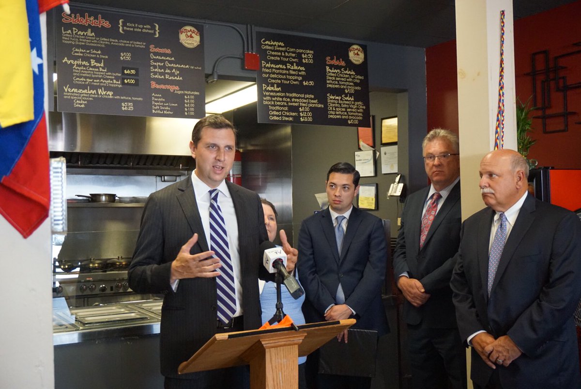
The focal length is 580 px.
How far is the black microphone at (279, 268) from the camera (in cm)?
191.8
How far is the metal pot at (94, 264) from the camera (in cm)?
504.3
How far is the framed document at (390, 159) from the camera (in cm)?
538.7
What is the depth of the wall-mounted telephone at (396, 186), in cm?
515.6
